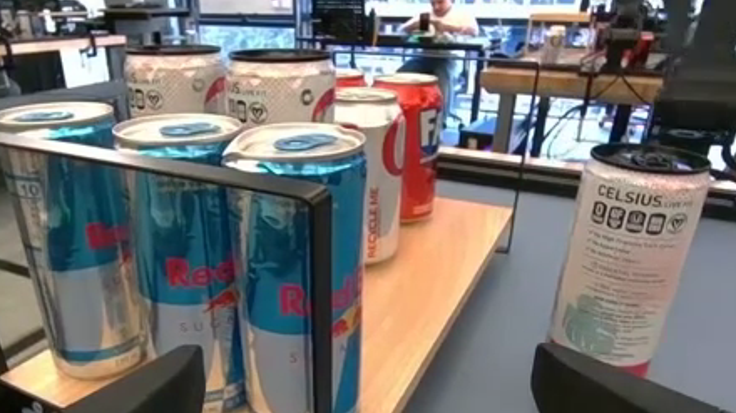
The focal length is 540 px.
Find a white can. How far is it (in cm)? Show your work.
Position in the image: (367, 104)
Opposite edges: (364, 88), (396, 252)
Size in the image = sqrt((396 - 364)^2 + (252 - 88)^2) = 167 px
Physical size ≈ 12.4 cm
Distance = focal length * physical size / size in the image = 540 * 12.4 / 167 = 40.1 cm
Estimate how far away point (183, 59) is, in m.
0.29
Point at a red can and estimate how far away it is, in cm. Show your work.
Position in the image: (415, 86)
Opposite edges: (404, 73), (432, 209)
Size in the image = sqrt((432 - 404)^2 + (209 - 73)^2) = 139 px
Physical size ≈ 11.9 cm
Distance = focal length * physical size / size in the image = 540 * 11.9 / 139 = 46.2 cm
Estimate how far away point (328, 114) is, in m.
0.28
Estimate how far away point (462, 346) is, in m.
0.40
